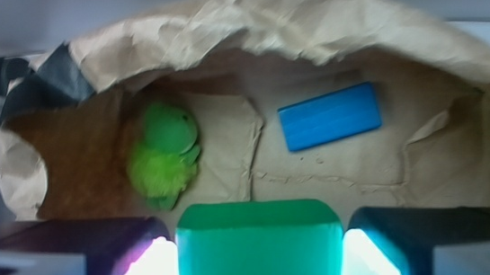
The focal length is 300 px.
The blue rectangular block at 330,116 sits 19.3 centimeters from the camera.
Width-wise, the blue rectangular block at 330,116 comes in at 3.0 centimeters.
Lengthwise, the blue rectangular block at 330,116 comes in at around 6.2 centimeters.
